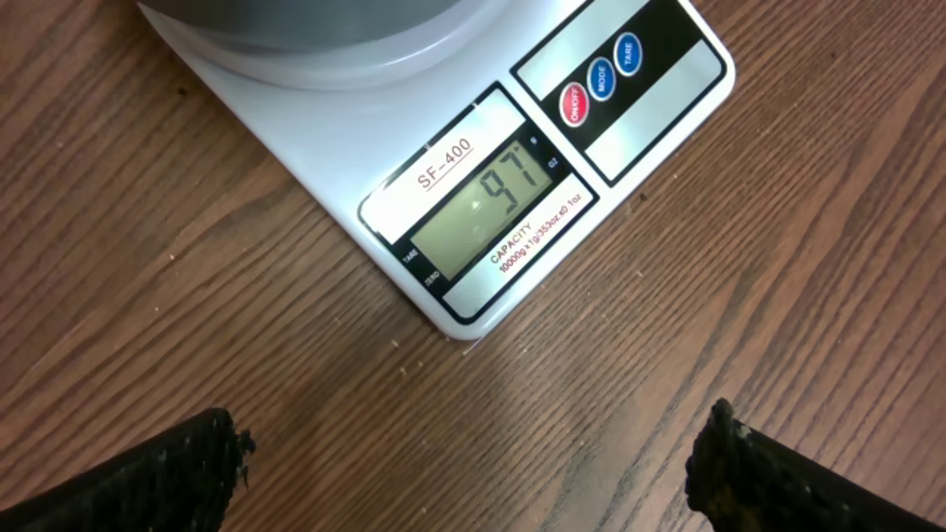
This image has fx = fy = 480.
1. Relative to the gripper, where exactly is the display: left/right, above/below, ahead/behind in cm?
right: 0.9 centimetres, up: 2.2 centimetres and forward: 9.2 centimetres
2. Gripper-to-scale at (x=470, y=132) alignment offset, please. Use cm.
left: 0.1 centimetres and up: 4.1 centimetres
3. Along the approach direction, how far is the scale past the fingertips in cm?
9.9 centimetres
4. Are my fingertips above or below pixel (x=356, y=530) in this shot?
above
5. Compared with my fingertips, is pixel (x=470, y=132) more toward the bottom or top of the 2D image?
top
